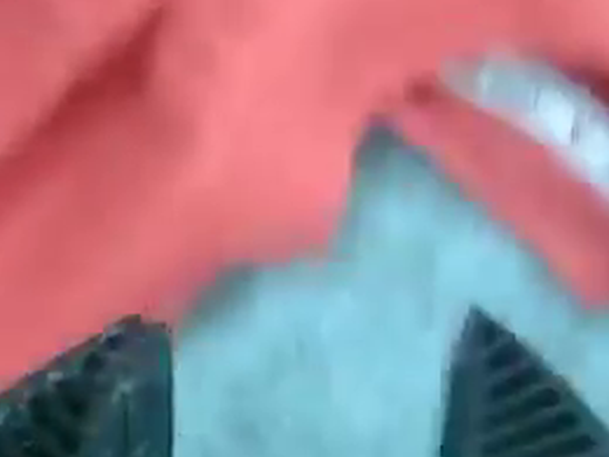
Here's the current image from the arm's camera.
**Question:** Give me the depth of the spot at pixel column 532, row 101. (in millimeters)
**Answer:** 205 mm.

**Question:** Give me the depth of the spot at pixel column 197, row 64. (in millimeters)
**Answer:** 185 mm.

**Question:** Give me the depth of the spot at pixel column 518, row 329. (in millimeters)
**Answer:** 211 mm.

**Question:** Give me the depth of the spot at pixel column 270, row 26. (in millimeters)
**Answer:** 188 mm.

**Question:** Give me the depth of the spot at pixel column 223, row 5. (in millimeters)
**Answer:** 185 mm.

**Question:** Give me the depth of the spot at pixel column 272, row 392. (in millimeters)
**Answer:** 197 mm.

